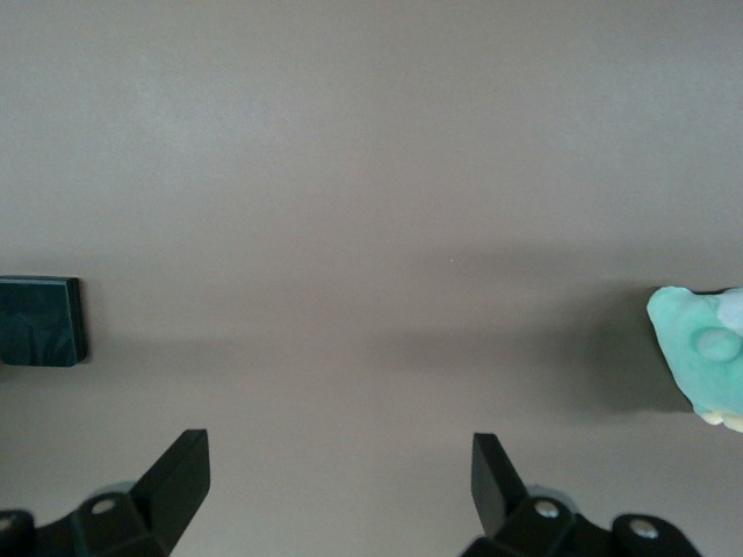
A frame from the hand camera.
Operator: Test item: indicate whether the green plush dinosaur is located left or right of the gripper. Reply in plain English.
Robot: right
Operator: Teleop check — nudging the hand 10 cm forward, would it still be short of the green plush dinosaur?
Robot: Yep.
